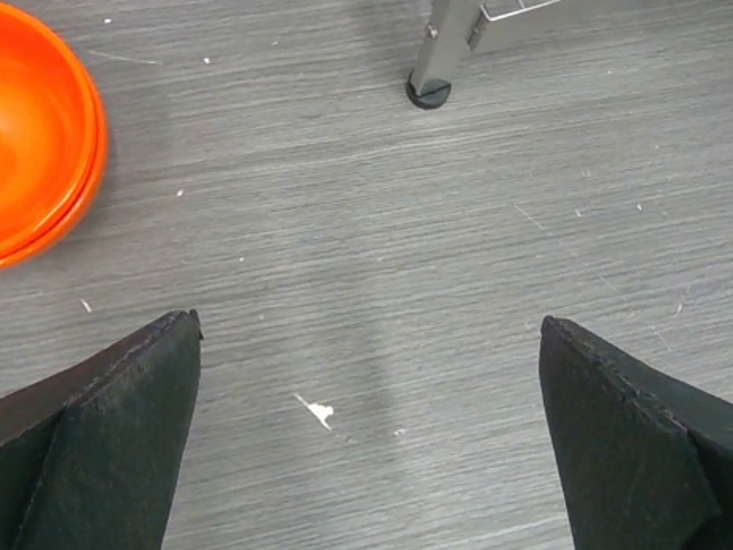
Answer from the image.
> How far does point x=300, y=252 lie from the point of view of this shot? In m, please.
0.337 metres
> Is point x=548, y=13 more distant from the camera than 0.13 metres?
yes
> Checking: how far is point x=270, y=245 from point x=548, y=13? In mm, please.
169 millimetres
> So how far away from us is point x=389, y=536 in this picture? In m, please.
0.317 metres
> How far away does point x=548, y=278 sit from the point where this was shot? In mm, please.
346 millimetres
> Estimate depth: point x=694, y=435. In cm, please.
8.1 centimetres
